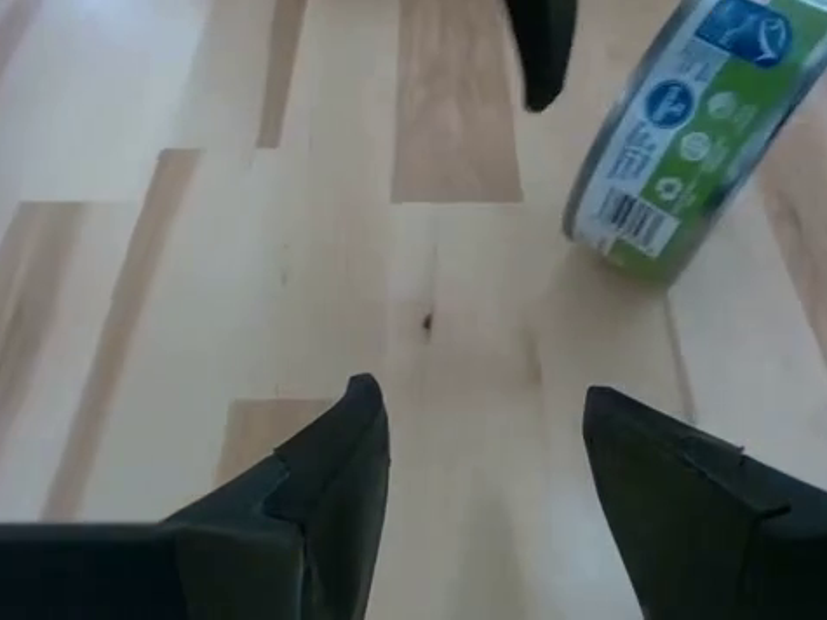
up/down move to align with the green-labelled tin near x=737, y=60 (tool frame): 2.5 inches up
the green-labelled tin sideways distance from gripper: 2.1 inches to the right
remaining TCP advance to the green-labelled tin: 1.3 inches
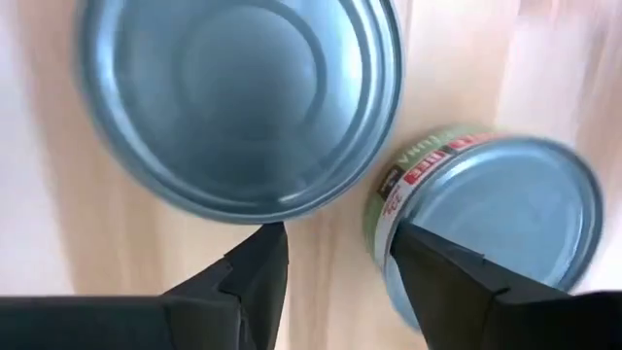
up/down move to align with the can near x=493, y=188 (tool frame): 0.6 inches up
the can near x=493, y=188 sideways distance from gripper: 1.9 inches to the right
